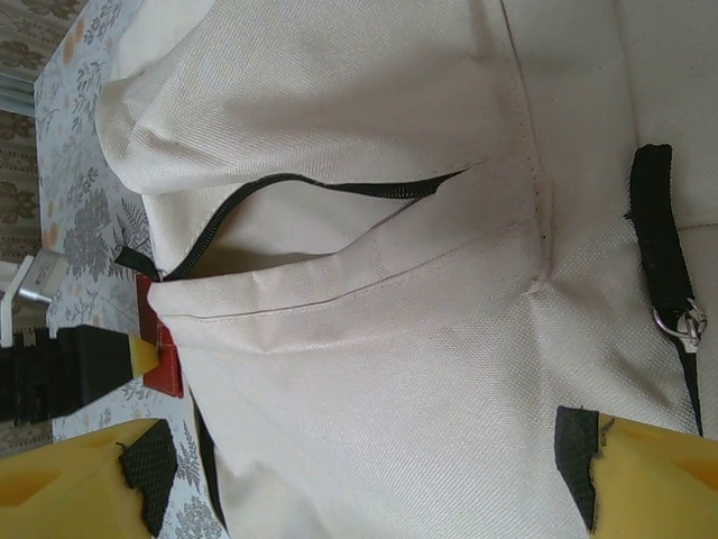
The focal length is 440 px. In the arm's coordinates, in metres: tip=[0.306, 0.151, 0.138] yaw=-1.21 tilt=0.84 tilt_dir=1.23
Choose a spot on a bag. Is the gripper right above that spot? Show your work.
Bag: at (383, 185)
Going straight down, the gripper lands at: (495, 385)
Offset right in the picture ≈ -0.028 m
Offset up in the picture ≈ 0.067 m
Picture right, in the arm's axes = (cos(yaw), sin(yaw)) = (cos(-1.21), sin(-1.21)) = (0.353, -0.936)
Picture up, in the arm's axes = (-sin(yaw), cos(yaw)) = (0.936, 0.353)
Move = offset right × picture right + offset up × picture up = -0.028 × (0.353, -0.936) + 0.067 × (0.936, 0.353) = (0.053, 0.050) m
New position = tip + move = (0.306, 0.151) + (0.053, 0.050) = (0.359, 0.201) m
Length of the move = √(0.053² + 0.050²) = 0.073 m
Lined up (within 0.02 m)? 0.073 ≥ 0.02, so no
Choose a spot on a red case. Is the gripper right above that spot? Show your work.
Red case: at (163, 378)
Going straight down, the gripper lands at: (495, 385)
Offset right in the picture ≈ -0.311 m
Offset up in the picture ≈ -0.037 m
Picture right, in the arm's axes = (cos(yaw), sin(yaw)) = (cos(-1.21), sin(-1.21)) = (0.353, -0.936)
Picture up, in the arm's axes = (-sin(yaw), cos(yaw)) = (0.936, 0.353)
Move = offset right × picture right + offset up × picture up = -0.311 × (0.353, -0.936) + (-0.037) × (0.936, 0.353) = (-0.144, 0.278) m
New position = tip + move = (0.306, 0.151) + (-0.144, 0.278) = (0.162, 0.429) m
Length of the move = √((-0.144)² + 0.278²) = 0.313 m
Lined up (within 0.02 m)? 0.313 ≥ 0.02, so no
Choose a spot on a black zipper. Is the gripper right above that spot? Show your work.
Black zipper: at (130, 258)
Going straight down, the gripper lands at: (495, 385)
Offset right in the picture ≈ -0.192 m
Offset up in the picture ≈ 0.053 m
Picture right, in the arm's axes = (cos(yaw), sin(yaw)) = (cos(-1.21), sin(-1.21)) = (0.353, -0.936)
Picture up, in the arm's axes = (-sin(yaw), cos(yaw)) = (0.936, 0.353)
Move = offset right × picture right + offset up × picture up = -0.192 × (0.353, -0.936) + 0.053 × (0.936, 0.353) = (-0.018, 0.198) m
New position = tip + move = (0.306, 0.151) + (-0.018, 0.198) = (0.288, 0.349) m
Length of the move = √((-0.018)² + 0.198²) = 0.199 m
Lined up (within 0.02 m)? 0.199 ≥ 0.02, so no
